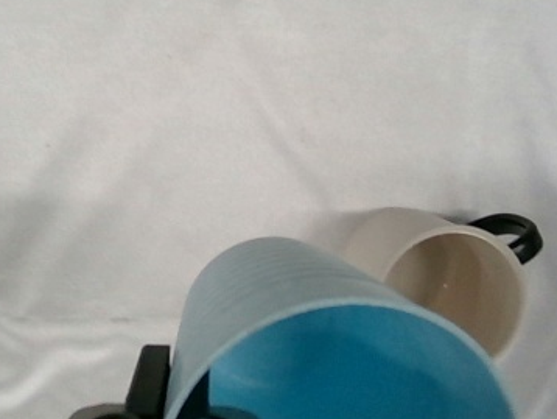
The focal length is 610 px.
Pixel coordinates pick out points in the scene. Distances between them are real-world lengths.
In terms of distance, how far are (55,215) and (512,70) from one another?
33.7cm

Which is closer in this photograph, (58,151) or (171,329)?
(58,151)

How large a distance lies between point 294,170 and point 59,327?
0.199m

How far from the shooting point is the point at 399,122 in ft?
1.420

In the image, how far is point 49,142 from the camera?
39.4 centimetres

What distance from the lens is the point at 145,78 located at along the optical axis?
1.304ft

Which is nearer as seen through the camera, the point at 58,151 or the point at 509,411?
the point at 509,411

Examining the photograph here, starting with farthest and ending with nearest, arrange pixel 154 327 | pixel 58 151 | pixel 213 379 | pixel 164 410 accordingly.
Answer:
1. pixel 154 327
2. pixel 58 151
3. pixel 213 379
4. pixel 164 410

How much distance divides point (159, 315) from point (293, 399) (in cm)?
24.1

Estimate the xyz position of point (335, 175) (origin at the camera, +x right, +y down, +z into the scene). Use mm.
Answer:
(39, -25, 431)

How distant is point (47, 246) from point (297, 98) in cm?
20.2

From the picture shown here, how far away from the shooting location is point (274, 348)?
0.209 m

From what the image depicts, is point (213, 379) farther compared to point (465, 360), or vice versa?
point (213, 379)

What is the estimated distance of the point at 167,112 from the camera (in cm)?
40.4

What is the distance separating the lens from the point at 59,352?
42.0cm

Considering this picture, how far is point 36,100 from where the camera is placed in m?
0.388

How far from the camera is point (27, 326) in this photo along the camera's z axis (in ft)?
1.353

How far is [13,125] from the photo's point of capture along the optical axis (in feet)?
1.272

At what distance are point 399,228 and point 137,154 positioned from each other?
0.589 ft

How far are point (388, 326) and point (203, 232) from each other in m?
0.248

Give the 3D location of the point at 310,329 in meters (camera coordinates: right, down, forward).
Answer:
(0.010, 0.040, 0.210)

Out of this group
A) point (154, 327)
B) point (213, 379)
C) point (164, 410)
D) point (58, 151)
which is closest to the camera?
point (164, 410)

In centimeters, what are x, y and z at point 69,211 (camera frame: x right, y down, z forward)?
(-14.4, 0.1, 40.4)
